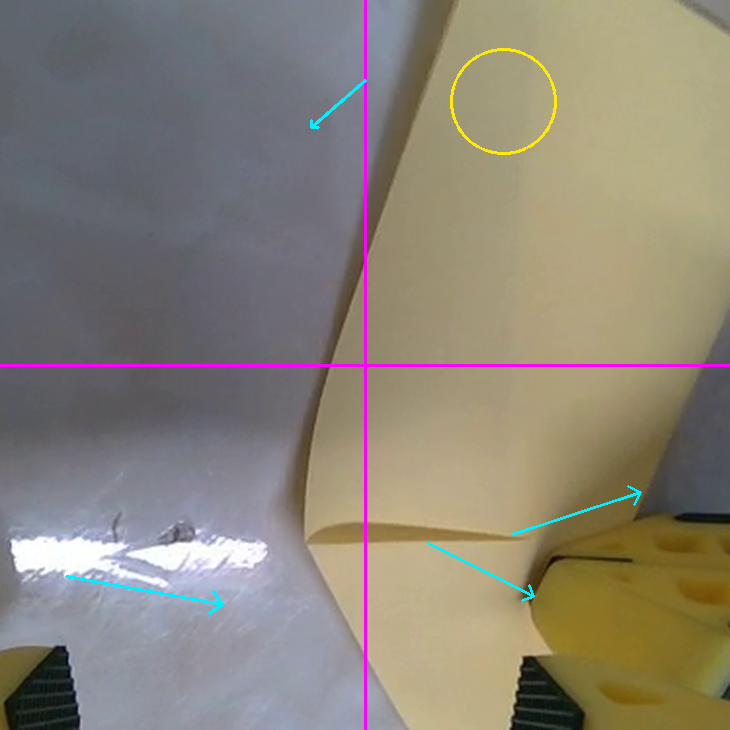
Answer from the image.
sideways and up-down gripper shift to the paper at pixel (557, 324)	right: 49 mm, then up: 23 mm
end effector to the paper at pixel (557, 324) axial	66 mm
